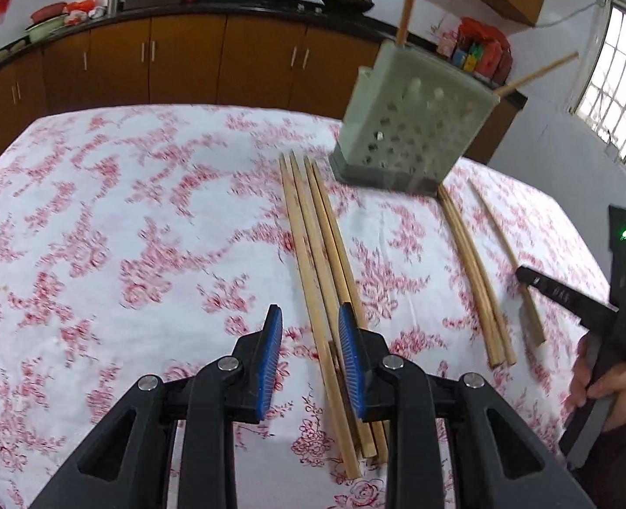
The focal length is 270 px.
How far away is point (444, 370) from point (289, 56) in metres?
1.37

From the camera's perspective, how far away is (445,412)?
0.220 feet

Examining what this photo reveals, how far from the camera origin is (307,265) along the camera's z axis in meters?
0.18

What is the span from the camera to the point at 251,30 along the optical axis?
89.5cm

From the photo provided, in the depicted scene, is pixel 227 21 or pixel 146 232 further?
pixel 227 21

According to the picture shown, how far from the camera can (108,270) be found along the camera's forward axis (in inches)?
5.53

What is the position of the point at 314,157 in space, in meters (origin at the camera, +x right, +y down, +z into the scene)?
(0.002, -0.104, 0.278)

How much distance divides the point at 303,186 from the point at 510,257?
0.26 m

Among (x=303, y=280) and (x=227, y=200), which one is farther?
(x=227, y=200)

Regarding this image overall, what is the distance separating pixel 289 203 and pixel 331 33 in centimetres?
125.3

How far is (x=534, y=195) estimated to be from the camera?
18.99 inches

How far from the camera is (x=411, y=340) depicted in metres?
0.17

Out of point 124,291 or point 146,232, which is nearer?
point 124,291

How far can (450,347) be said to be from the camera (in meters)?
0.17

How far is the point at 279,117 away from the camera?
0.31 metres

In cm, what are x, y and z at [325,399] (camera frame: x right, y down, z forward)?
(0.7, 7.9, 13.3)

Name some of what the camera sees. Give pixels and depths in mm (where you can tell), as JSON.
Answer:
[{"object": "window", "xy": [625, 91]}, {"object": "green perforated utensil holder", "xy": [412, 122], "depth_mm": 208}]

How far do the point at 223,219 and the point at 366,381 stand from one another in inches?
6.22
